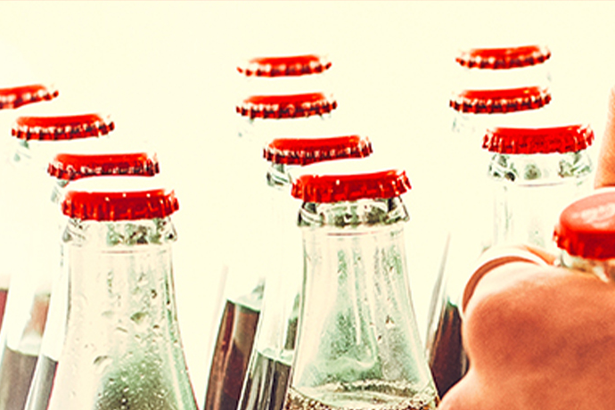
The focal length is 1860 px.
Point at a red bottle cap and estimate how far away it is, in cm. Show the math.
Location: (118, 200)
Edge pixels: (63, 200), (177, 200)
Apparent size = 177 - 63 = 114 px
Physical size ~ 3.0 cm
Depth = focal length * physical size / apparent size = 1860 * 3.0 / 114 = 48.9 cm
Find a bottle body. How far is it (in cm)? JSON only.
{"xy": [252, 253], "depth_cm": 62.5}
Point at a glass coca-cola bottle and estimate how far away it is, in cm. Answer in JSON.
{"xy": [25, 338], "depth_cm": 61.2}
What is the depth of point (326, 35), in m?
0.666
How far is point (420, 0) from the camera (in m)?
0.652
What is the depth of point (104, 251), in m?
0.517
